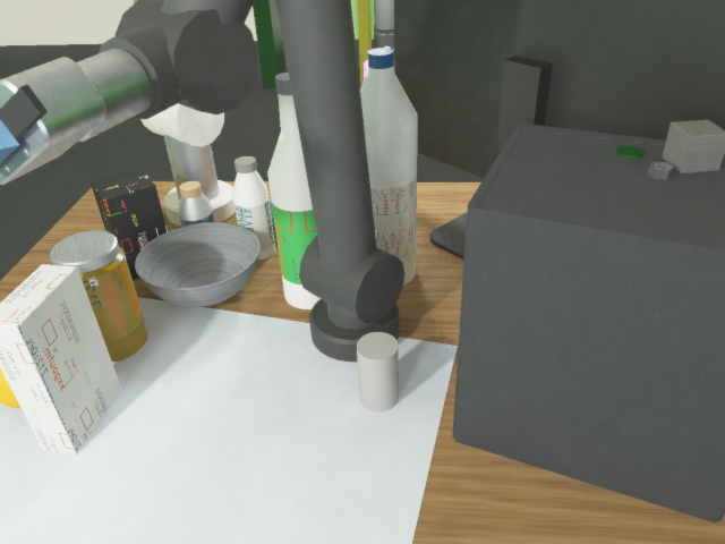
[request] Quick one: how much further out is the point at 88,220 than the bowl at 198,263 in centimetres?
[reply] 15.0
[request] The bottle at 253,204 vs the cylinder at 378,371: is the first one farther from the camera? Return a boolean.
[reply] true
[request] What distance is the box at 56,357 from the camera at in centimetres?
[reply] 59.4
[request] What's the spatial distance between the bowl at 198,263 and the box at 56,357 in centimetres?
[reply] 32.9
[request] What depth would a depth sensor at the camera report for the point at 178,300 in centimetres?
[reply] 78.9
[request] Give an estimate of the distance between the bottle at 253,204 and the cylinder at 378,371. [centimetres]
[reply] 35.9
[request] what depth is the point at 414,493 at
[centimetres]
[reply] 58.4
[request] The point at 354,326 is how far from the camera in centimetres?
[reply] 73.1
